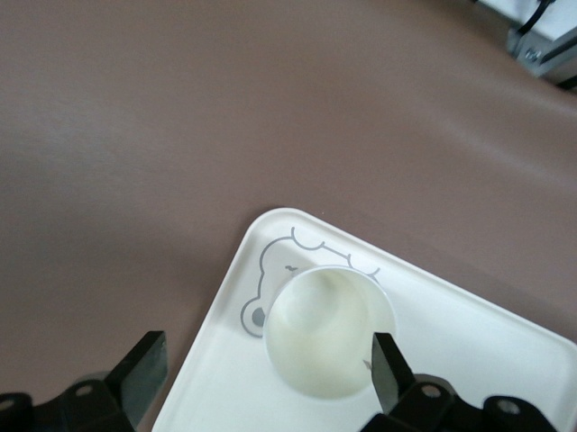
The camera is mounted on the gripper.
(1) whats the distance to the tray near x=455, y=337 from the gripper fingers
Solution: 18.8 centimeters from the fingertips.
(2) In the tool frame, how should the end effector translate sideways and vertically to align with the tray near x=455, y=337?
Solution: Move 14.3 centimeters right and 4.3 centimeters down.
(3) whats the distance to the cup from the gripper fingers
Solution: 11.4 centimeters from the fingertips.
